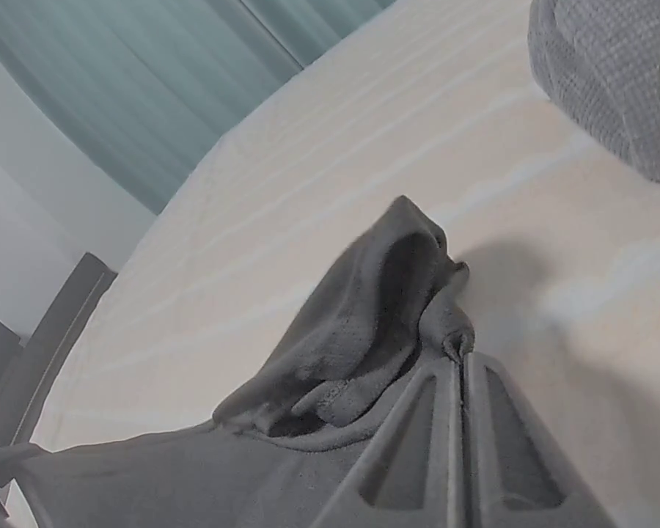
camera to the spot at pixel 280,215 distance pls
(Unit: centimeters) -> 39.1 centimeters
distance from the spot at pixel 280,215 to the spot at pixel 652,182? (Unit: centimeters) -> 33.1 centimeters
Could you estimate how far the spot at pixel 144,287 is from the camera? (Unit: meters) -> 0.710 meters
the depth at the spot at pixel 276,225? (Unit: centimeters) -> 38.4 centimeters
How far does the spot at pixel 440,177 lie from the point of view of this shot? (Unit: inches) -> 8.7 inches
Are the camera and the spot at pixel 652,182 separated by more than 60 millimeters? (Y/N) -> Y
